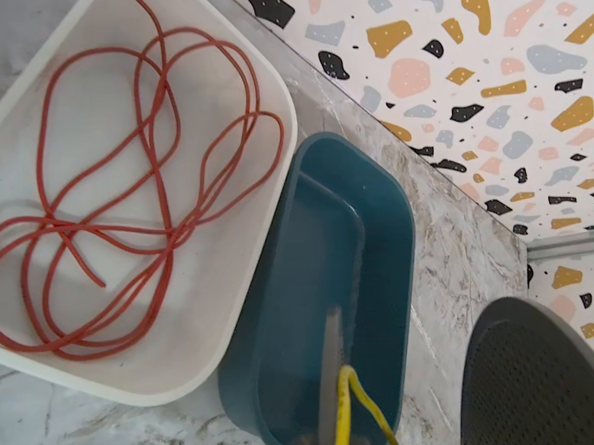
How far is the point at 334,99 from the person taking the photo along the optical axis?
1.633 feet

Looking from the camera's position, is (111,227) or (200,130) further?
(200,130)

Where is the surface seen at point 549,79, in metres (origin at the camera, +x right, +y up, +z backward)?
(0.282, 0.149, -0.468)

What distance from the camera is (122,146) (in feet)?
1.071

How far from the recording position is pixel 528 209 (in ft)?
2.362

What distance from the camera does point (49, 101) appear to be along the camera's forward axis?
29.7cm

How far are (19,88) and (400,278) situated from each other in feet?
1.088

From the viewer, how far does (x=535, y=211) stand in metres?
0.721

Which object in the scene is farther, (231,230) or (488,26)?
(488,26)

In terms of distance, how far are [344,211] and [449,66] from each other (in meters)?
0.193

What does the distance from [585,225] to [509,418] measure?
74.1cm

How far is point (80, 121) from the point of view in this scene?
31.1 cm

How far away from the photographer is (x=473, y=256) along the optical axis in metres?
0.654

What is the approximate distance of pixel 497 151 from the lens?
60.1cm

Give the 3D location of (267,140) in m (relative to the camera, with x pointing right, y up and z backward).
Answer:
(-0.022, 0.062, -0.365)

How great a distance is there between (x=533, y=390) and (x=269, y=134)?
28.0cm

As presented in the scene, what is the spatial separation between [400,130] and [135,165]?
0.379 metres

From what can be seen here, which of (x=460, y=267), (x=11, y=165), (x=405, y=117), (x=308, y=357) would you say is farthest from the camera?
(x=460, y=267)

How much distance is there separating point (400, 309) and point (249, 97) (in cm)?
22.7

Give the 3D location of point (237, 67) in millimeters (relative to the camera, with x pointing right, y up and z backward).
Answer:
(-44, 112, -350)

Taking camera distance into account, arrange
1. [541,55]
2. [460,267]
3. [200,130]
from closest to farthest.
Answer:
[200,130], [541,55], [460,267]

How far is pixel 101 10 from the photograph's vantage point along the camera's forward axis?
29.7cm

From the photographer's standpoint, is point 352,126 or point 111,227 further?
point 352,126
